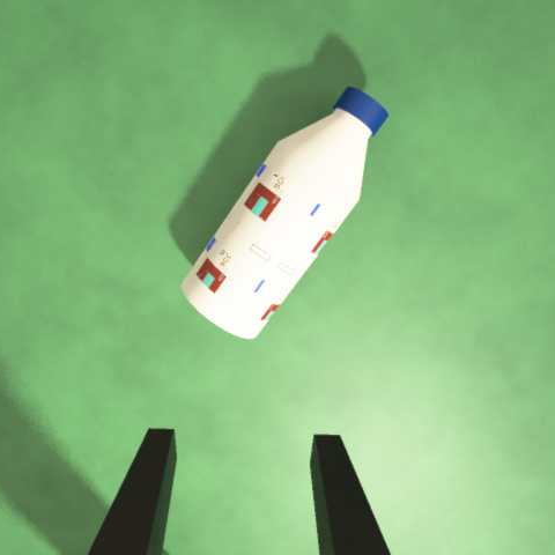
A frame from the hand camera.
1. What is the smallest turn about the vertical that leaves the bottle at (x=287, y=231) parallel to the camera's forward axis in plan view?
34°
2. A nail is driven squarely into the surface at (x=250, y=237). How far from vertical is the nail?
22°
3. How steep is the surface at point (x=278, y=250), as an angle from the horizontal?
12°
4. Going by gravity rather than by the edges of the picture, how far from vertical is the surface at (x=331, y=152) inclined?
60°
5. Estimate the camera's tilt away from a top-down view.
13°
